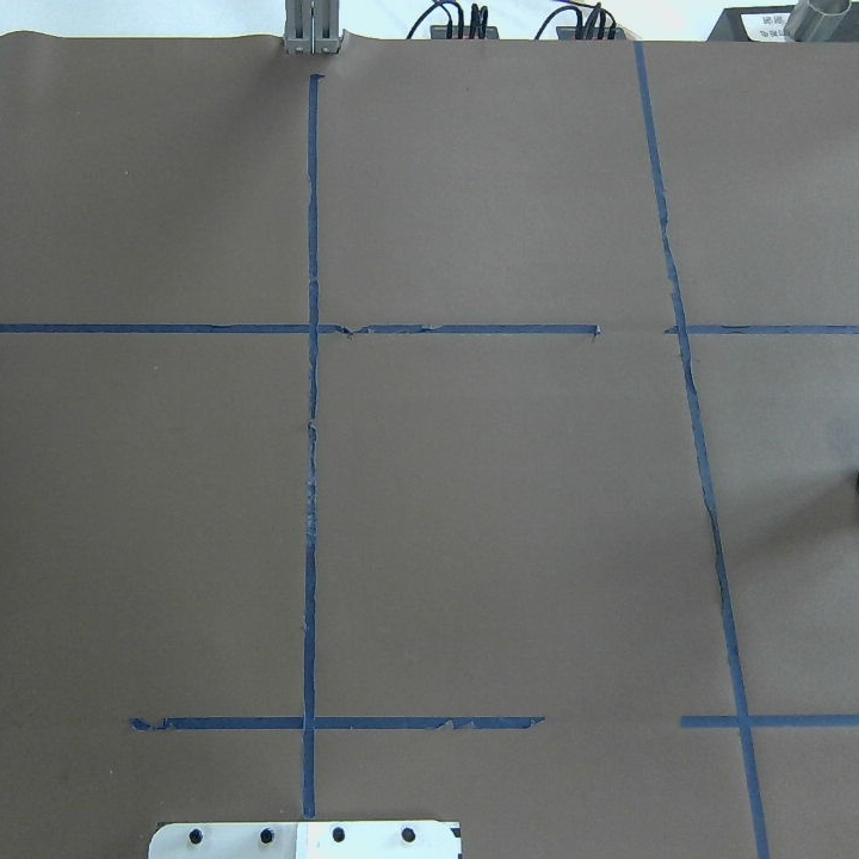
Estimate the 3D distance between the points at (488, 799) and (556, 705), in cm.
10.4
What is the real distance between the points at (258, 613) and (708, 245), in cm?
64.0
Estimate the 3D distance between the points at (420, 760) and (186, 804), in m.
0.210
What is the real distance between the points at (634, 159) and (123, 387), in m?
0.644
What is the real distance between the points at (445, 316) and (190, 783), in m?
0.526
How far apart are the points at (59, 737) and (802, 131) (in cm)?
105.0
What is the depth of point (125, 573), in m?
0.803
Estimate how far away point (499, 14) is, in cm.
118.7
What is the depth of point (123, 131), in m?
0.985
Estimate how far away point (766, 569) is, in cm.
81.1
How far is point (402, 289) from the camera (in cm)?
91.9
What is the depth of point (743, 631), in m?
0.789
